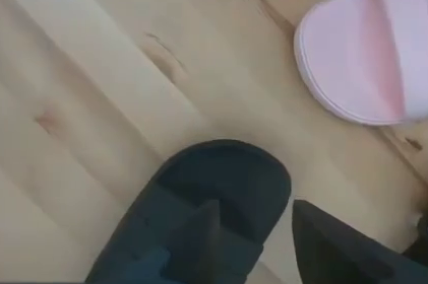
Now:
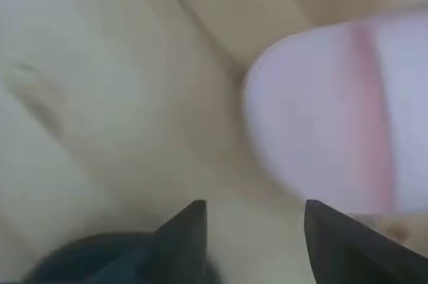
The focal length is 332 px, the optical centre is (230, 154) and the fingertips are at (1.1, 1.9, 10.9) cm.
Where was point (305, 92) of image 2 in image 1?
[337, 37]
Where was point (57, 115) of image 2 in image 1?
[174, 66]
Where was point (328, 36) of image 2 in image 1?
out of view
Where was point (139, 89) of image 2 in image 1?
[224, 47]
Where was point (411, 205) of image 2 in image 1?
[414, 109]
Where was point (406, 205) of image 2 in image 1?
[411, 109]
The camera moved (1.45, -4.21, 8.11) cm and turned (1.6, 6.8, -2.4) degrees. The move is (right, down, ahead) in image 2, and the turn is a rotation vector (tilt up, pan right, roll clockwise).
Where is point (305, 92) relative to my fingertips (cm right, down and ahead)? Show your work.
Same point in image 1: (337, 37)
Lens distortion: small
Without the rotation = (337, 37) rotated by (-1.6, -6.8, 2.4) degrees = (299, 54)
Disparity in y = 54 − 92 = -38 px
Pixels from centre = 54 − 154 = -100 px
Depth = (focal length × move down − pixels from centre × move ahead) / disparity = (332 × (-4.21) − (-100) × 8.11) / (-38) = (-1397.72 − (-811)) / (-38) = -586.72 / (-38) = 15.4 cm
Right of the camera = (x − centre x) × depth / focal length = (305 − 230) × 15.4 / 332 = 3.5 cm
Down from the camera = (y − centre y) × depth / focal length = (92 − 154) × 15.4 / 332 = -2.9 cm
From the fingertips = (right, down, depth) − fingertips = (3.5, -2.9, 15.4) − (1.1, 1.9, 10.9) = (2.4, -4.8, 4.5) cm
If I closed now, would that point be between the fingertips? no
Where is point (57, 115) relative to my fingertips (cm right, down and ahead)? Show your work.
Same point in image 1: (174, 66)
Lens distortion: small
Without the rotation = (174, 66) rotated by (-1.6, -6.8, 2.4) degrees = (137, 70)
Disparity in x = 137 − 57 = 80 px
Pixels from centre = 137 − 230 = -93 px
Depth = (focal length × move right − pixels from centre × move ahead) / disparity = (332 × 1.45 − (-93) × 8.11) / 80 = (481.4 − (-754.23)) / 80 = 1235.63 / 80 = 15.4 cm
Right of the camera = (x − centre x) × depth / focal length = (57 − 230) × 15.4 / 332 = -8.0 cm
Down from the camera = (y − centre y) × depth / focal length = (115 − 154) × 15.4 / 332 = -1.8 cm
From the fingertips = (right, down, depth) − fingertips = (-8.0, -1.8, 15.4) − (1.1, 1.9, 10.9) = (-9.1, -3.7, 4.5) cm
If I closed now, would that point be between the fingertips? no
